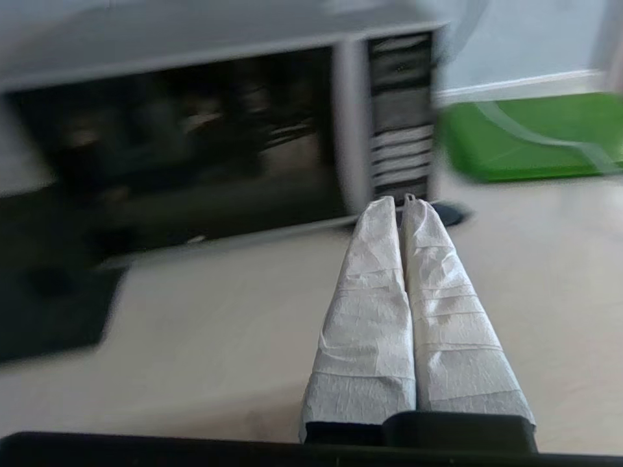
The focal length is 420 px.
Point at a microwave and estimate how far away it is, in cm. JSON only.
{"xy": [225, 117], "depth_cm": 48.3}
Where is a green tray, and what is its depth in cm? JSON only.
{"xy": [579, 117], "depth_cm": 81.3}
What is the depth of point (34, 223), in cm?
72.3
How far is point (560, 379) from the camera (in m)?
0.440
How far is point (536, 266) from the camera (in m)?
0.565
